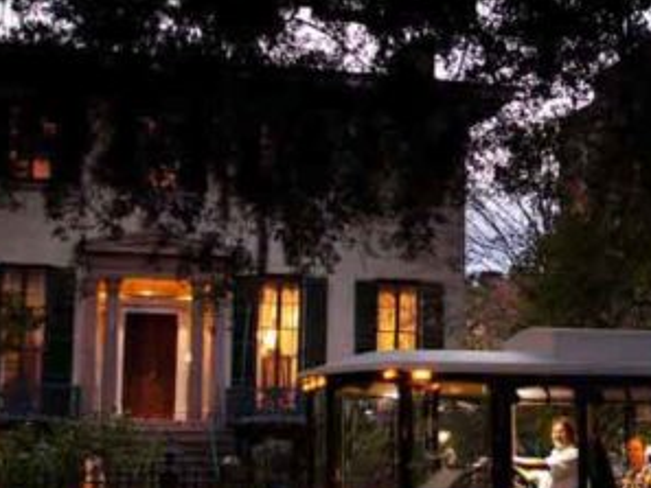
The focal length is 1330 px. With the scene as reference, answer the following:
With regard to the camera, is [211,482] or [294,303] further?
[294,303]

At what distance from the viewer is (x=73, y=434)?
2311 cm

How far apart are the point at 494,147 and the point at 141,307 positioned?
18.8 meters

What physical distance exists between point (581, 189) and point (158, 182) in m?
6.39

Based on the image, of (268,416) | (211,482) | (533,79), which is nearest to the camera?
(533,79)

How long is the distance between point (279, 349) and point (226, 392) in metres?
1.55

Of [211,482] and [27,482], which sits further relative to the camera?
[211,482]

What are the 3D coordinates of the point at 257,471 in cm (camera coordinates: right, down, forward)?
(-117, 397, 2350)

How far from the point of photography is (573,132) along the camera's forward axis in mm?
13036

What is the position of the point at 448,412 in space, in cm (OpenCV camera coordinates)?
(95, 131, 1031)

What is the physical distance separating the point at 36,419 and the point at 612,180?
17.4 meters

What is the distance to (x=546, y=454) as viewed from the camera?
34.7 ft

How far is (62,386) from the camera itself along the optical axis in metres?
29.1

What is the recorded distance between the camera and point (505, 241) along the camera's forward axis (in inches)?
1150

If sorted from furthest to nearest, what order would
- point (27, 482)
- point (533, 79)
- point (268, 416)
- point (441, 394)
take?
point (268, 416)
point (27, 482)
point (533, 79)
point (441, 394)

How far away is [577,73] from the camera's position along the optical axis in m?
11.8

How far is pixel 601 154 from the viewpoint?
41.4 ft

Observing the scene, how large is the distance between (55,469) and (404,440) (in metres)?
10.3

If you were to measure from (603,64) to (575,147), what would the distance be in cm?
180

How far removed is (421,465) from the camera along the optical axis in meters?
10.1

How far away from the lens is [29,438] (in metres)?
22.6

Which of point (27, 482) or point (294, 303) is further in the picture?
point (294, 303)

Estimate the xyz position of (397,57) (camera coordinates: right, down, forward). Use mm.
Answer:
(616, -1576, 11380)
